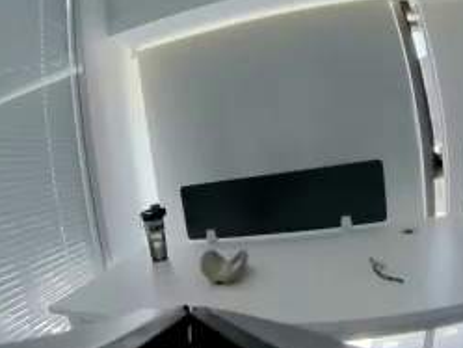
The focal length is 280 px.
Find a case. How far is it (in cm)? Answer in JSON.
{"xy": [227, 268], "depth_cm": 78.7}
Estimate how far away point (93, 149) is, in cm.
109.1
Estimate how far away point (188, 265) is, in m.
0.953
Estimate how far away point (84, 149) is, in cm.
107.6
